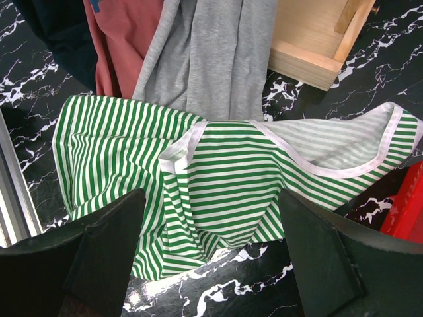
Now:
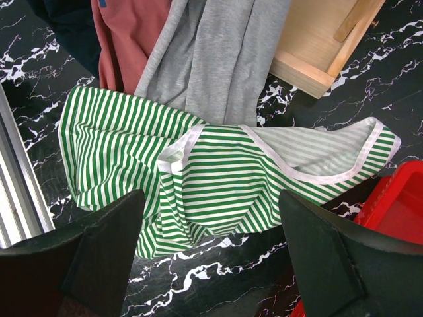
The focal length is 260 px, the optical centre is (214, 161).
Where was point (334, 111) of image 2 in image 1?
[345, 102]
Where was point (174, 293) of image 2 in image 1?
out of view
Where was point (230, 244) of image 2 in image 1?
[247, 256]
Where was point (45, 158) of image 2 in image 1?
[41, 177]
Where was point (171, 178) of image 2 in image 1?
[175, 179]
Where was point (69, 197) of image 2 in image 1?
[66, 217]
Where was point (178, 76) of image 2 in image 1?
[177, 78]
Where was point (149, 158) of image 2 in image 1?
[150, 162]
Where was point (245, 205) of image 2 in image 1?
[260, 207]
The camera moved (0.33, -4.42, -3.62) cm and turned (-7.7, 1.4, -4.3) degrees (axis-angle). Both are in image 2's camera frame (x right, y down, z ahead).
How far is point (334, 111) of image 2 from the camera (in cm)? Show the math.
Same point in image 1: (345, 102)
Lens distortion: small
Without the rotation = (345, 102) rotated by (7.7, -1.4, 4.3) degrees = (347, 75)
Shift in y = 75 - 111 = -36 px
Pixels from centre = 75 - 161 = -86 px
Depth = (focal length * move down - pixels from centre * move ahead) / shift = (260 * (-4.42) - (-86) * (-3.62)) / (-36) = (-1149.2 - 311.32) / (-36) = -1460.52 / (-36) = 40.6 cm
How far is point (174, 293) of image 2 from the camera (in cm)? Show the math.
Same point in image 1: out of view, so can't triangulate
Depth by eye: about 40.5 cm
